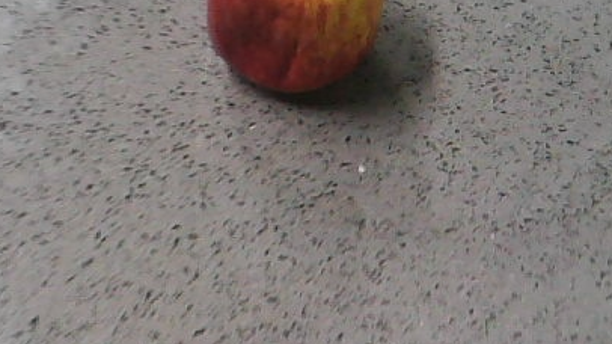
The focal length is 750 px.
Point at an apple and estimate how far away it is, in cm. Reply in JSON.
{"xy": [297, 11], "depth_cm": 26.1}
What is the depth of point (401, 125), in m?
0.305
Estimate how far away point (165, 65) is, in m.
0.306
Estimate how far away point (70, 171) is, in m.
0.283
